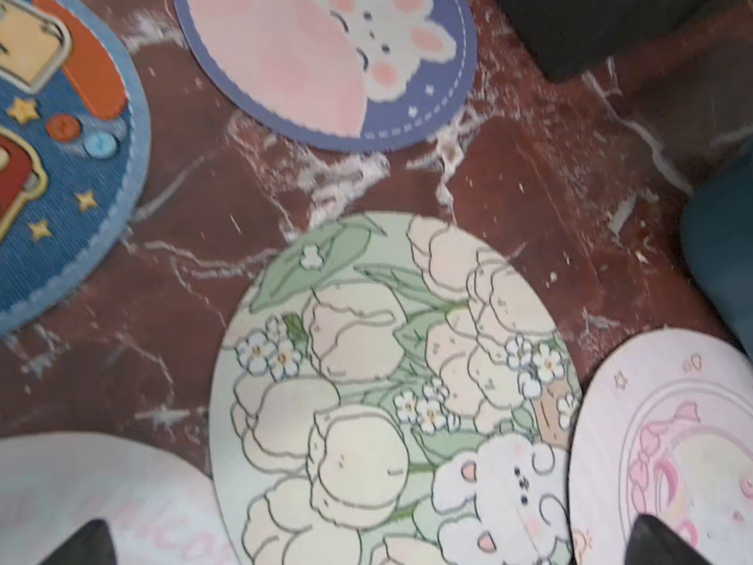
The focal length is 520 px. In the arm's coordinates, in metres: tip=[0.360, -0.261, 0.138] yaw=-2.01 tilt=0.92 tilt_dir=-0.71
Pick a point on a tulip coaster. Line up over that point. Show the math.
Tulip coaster: at (398, 392)
Spot straight below the gripper: (266, 508)
Error right in the picture ≈ 0.057 m
Error up in the picture ≈ 0.043 m
Picture right, in the arm's axes = (cos(yaw), sin(yaw)) = (cos(-2.01), sin(-2.01)) = (-0.425, -0.905)
Picture up, in the arm's axes = (-sin(yaw), cos(yaw)) = (0.905, -0.425)
Move = error right × picture right + error up × picture up = 0.057 × (-0.425, -0.905) + 0.043 × (0.905, -0.425) = (0.015, -0.070) m
New position = tip + move = (0.360, -0.261) + (0.015, -0.070) = (0.375, -0.331) m
Length of the move = √(0.015² + (-0.070)²) = 0.072 m
Lined up already (within 0.02 m)? 0.072 ≥ 0.02, so no
